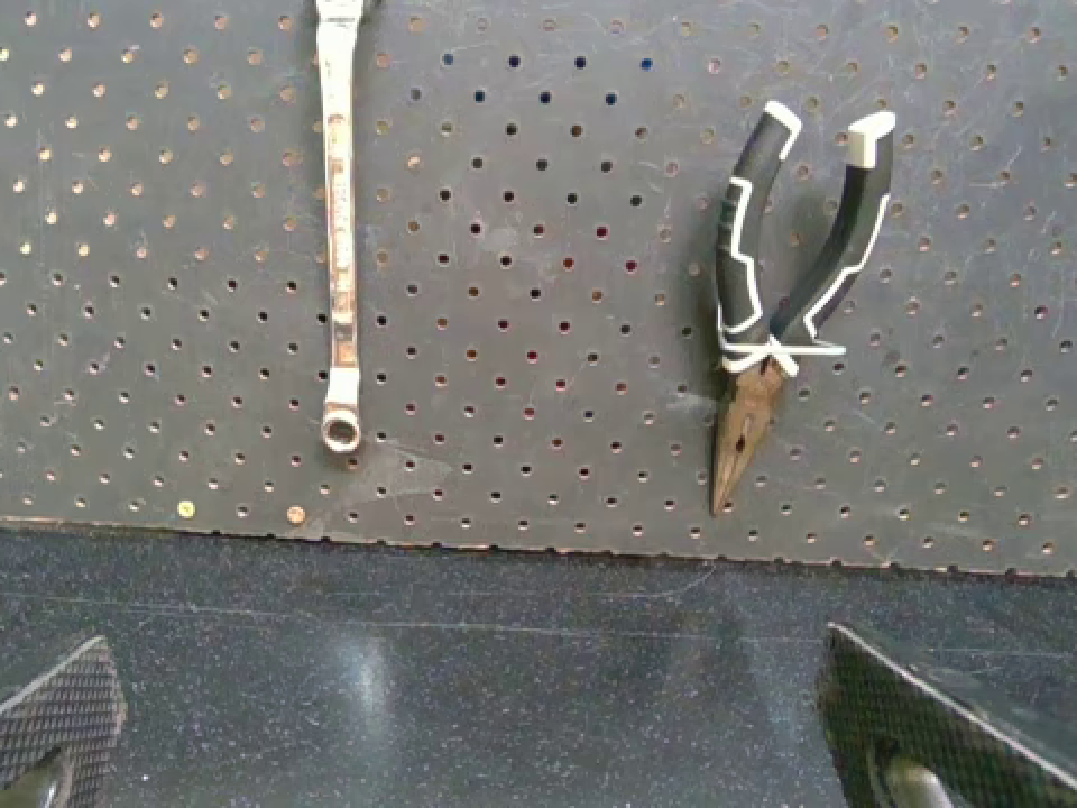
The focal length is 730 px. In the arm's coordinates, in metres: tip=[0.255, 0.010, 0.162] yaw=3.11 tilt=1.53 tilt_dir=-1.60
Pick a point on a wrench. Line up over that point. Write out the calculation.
Wrench: pixel (335, 46)
Where the gripper would land: below the picture
Offset right in the picture ≈ -0.063 m
Offset up in the picture ≈ 0.239 m
Picture right, in the arm's axes = (cos(yaw), sin(yaw)) = (cos(3.11), sin(3.11)) = (-1.000, 0.032)
Picture up, in the arm's axes = (-sin(yaw), cos(yaw)) = (-0.032, -1.000)
Move = offset right · picture right + offset up · picture up = -0.063 · (-1.000, 0.032) + 0.239 · (-0.032, -1.000) = (0.055, -0.241) m
Target = tip + move = (0.255, 0.010) + (0.055, -0.241) = (0.310, -0.231) m
Length of the move = √(0.055² + (-0.241)²) = 0.247 m
Lined up to begin with (within 0.02 m)? 0.247 ≥ 0.02, so no
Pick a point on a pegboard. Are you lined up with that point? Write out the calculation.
Pegboard: pixel (41, 236)
Where the gripper would land: below the picture
Offset right in the picture ≈ -0.191 m
Offset up in the picture ≈ 0.229 m
Picture right, in the arm's axes = (cos(yaw), sin(yaw)) = (cos(3.11), sin(3.11)) = (-1.000, 0.032)
Picture up, in the arm's axes = (-sin(yaw), cos(yaw)) = (-0.032, -1.000)
Move = offset right · picture right + offset up · picture up = -0.191 · (-1.000, 0.032) + 0.229 · (-0.032, -1.000) = (0.184, -0.235) m
Target = tip + move = (0.255, 0.010) + (0.184, -0.235) = (0.439, -0.225) m
Length of the move = √(0.184² + (-0.235)²) = 0.298 m
Lined up (within 0.02 m)? 0.298 ≥ 0.02, so no
